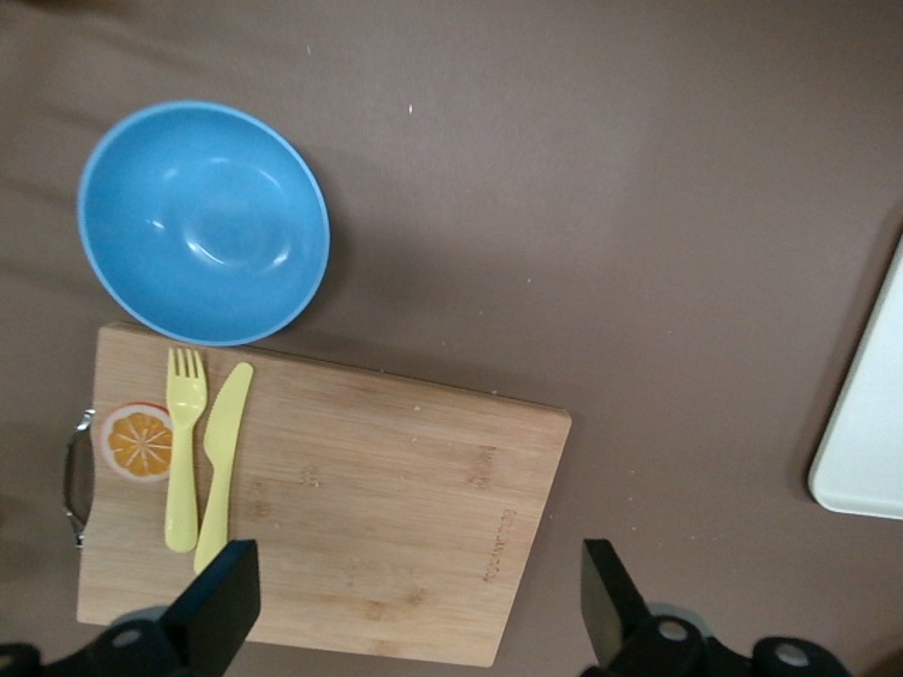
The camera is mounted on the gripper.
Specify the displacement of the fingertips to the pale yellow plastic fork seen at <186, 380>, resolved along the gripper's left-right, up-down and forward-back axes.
Left by 6.6 in, up by 0.8 in and forward by 7.8 in.
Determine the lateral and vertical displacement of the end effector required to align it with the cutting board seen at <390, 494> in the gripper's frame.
Left by 1.5 in and down by 2.8 in.
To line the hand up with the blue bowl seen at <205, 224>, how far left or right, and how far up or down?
Left by 5.7 in and up by 4.7 in.
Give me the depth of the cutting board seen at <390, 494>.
16.0 in.
